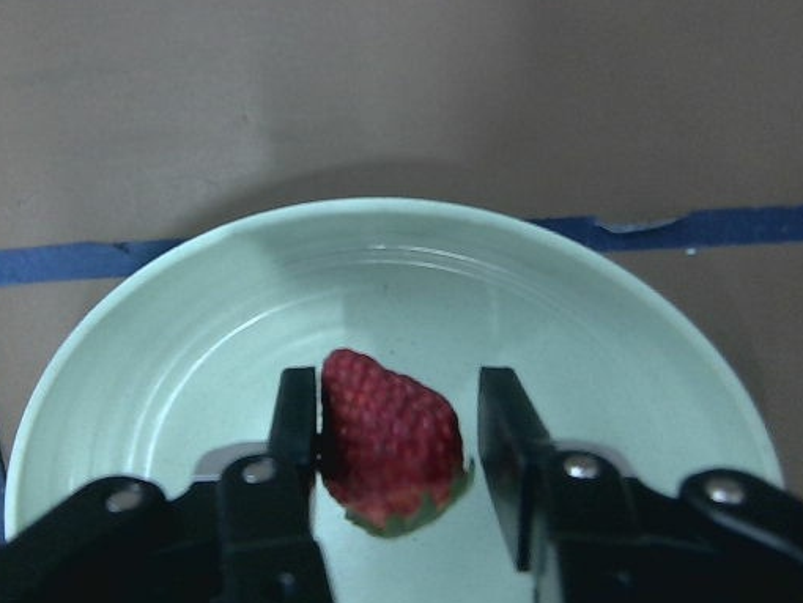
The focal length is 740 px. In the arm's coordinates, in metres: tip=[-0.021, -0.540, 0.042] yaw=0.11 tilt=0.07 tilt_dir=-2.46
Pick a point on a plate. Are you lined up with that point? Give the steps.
Plate: pixel (438, 288)
Where the gripper would land: (401, 410)
Error right in the image ≈ 0.009 m
Error up in the image ≈ 0.018 m
Image right, in the arm's axes = (cos(yaw), sin(yaw)) = (cos(0.11), sin(0.11)) = (0.994, 0.110)
Image up, in the arm's axes = (-sin(yaw), cos(yaw)) = (-0.110, 0.994)
Move = error right × image right + error up × image up = 0.009 × (0.994, 0.110) + 0.018 × (-0.110, 0.994) = (0.007, 0.019) m
Goal = tip + move = (-0.021, -0.540) + (0.007, 0.019) = (-0.014, -0.521) m
Distance to move = √(0.007² + 0.019²) = 0.02025 m
Lined up (within 0.02 m)? 0.02025 ≥ 0.02, so no
